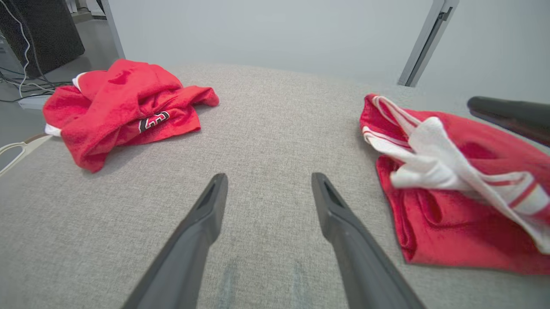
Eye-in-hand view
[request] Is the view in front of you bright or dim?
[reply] It is bright and evenly lit.
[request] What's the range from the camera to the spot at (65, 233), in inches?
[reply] That's 6.3 inches.
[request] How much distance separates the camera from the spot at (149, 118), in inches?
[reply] Close to 8.4 inches.
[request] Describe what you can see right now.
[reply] Two crumpled red pieces of fabric with white parts lie on a grey surface, one to the left and one to the right, with dark gripper fingers in the foreground.
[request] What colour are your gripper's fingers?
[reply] They are dark grey or black.
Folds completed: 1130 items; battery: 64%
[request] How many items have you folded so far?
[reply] I have folded 1130 items so far.
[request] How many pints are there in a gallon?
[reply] Eight pints
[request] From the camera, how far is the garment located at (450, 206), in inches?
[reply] The depth is 6.1 inches.
